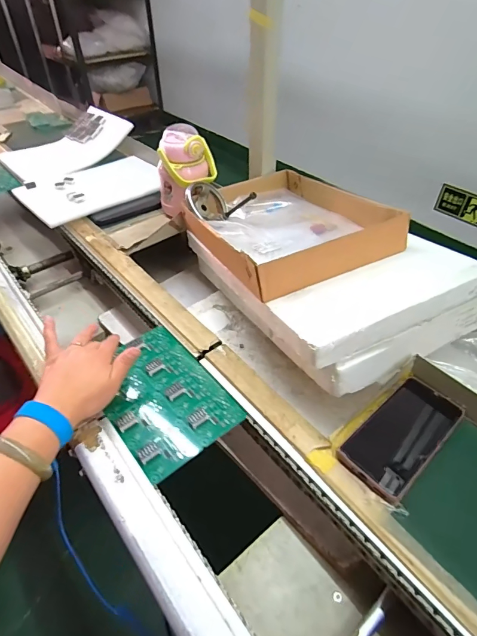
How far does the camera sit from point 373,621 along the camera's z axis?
0.40 metres

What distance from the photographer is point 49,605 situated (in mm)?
977

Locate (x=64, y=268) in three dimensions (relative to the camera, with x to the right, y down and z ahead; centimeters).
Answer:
(-40.1, -11.5, 88.9)

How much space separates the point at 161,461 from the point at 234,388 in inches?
5.10

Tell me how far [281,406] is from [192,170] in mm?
515

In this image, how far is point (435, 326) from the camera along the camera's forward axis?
505 millimetres

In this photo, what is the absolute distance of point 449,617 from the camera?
336 millimetres

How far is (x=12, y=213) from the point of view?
105.7cm

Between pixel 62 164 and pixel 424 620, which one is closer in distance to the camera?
pixel 424 620

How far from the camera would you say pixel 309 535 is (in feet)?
1.55

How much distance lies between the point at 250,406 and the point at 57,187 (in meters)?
0.71

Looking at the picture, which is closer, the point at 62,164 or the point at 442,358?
the point at 442,358

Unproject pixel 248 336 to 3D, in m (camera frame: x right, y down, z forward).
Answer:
(0.018, 0.031, 0.663)

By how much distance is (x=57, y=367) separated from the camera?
460 mm

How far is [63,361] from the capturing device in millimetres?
466

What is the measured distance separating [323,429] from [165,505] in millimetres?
235

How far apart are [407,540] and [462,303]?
30.6cm

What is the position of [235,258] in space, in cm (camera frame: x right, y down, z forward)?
(-0.4, -8.4, 54.8)

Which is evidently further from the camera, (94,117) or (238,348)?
(94,117)

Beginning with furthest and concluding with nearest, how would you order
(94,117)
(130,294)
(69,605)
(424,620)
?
(94,117), (69,605), (130,294), (424,620)

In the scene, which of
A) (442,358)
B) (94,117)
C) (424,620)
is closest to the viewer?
(424,620)

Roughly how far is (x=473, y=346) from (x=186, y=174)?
1.919 ft

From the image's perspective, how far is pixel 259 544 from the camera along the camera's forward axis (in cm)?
48.0
